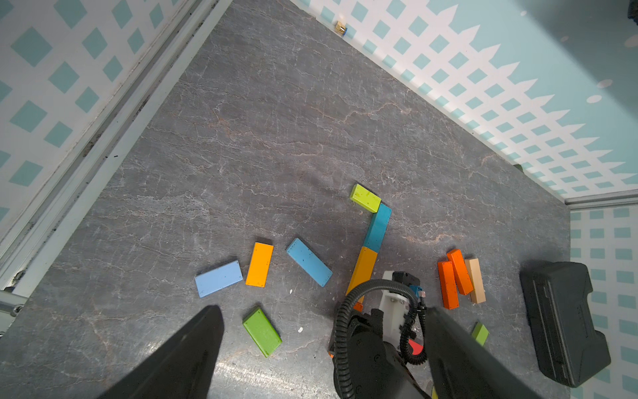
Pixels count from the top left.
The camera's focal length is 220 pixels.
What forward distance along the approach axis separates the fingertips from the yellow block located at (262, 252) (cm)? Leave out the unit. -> 21.2
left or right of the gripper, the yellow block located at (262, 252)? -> left
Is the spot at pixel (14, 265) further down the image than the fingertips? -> no
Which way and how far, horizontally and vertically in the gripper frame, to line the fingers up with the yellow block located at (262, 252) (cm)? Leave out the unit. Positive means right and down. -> (-9.3, 14.8)
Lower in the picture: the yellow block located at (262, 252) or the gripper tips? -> the gripper tips
